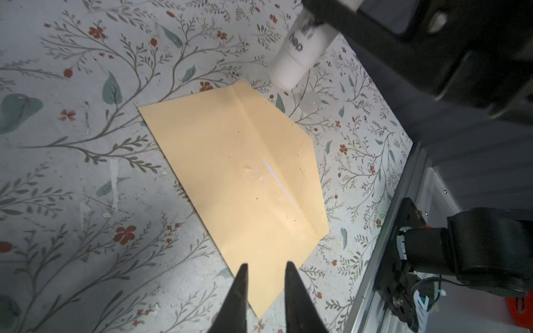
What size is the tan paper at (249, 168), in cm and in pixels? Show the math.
Real size ≈ 21.8 cm
Edges: (205, 91), (303, 261)
Size in the image = √((303 - 205)² + (261 - 91)²) = 196 px
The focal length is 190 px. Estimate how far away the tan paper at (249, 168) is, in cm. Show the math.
Distance = focal length · real size / size in the image = 190 · 21.8 / 196 = 21.1 cm
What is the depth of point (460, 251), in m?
0.236
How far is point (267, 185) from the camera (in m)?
0.220
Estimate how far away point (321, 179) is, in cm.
27.9
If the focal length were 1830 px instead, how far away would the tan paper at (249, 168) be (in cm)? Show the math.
Distance = focal length · real size / size in the image = 1830 · 21.8 / 196 = 203.5 cm
